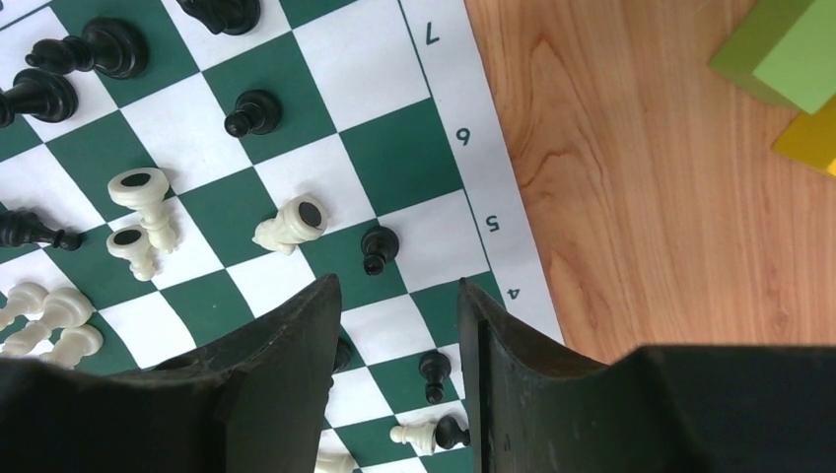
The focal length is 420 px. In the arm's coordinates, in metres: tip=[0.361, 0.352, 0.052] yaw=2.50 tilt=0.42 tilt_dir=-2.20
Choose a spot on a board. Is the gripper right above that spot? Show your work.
Board: at (384, 143)
Going straight down, the gripper lands at: (400, 249)
Gap right in the picture ≈ -0.005 m
Gap up in the picture ≈ 0.043 m
Picture right, in the arm's axes = (cos(yaw), sin(yaw)) = (cos(2.50), sin(2.50)) = (-0.801, 0.598)
Picture up, in the arm's axes = (-sin(yaw), cos(yaw)) = (-0.598, -0.801)
Move = gap right * picture right + gap up * picture up = -0.005 * (-0.801, 0.598) + 0.043 * (-0.598, -0.801) = (-0.022, -0.037) m
Goal = tip + move = (0.361, 0.352) + (-0.022, -0.037) = (0.339, 0.315) m
Length of the move = sqrt((-0.022)^2 + (-0.037)^2) = 0.043 m
Lined up (within 0.02 m)? 0.043 >= 0.02, so no
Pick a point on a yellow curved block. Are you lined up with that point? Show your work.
Yellow curved block: at (805, 143)
Going straight down, the gripper lands at: (400, 249)
Gap right in the picture ≈ 0.137 m
Gap up in the picture ≈ 0.045 m
Picture right, in the arm's axes = (cos(yaw), sin(yaw)) = (cos(2.50), sin(2.50)) = (-0.801, 0.598)
Picture up, in the arm's axes = (-sin(yaw), cos(yaw)) = (-0.598, -0.801)
Move = gap right * picture right + gap up * picture up = 0.137 * (-0.801, 0.598) + 0.045 * (-0.598, -0.801) = (-0.137, 0.046) m
Goal = tip + move = (0.361, 0.352) + (-0.137, 0.046) = (0.224, 0.398) m
Length of the move = sqrt((-0.137)^2 + 0.046^2) = 0.145 m
Lined up (within 0.02 m)? 0.145 >= 0.02, so no
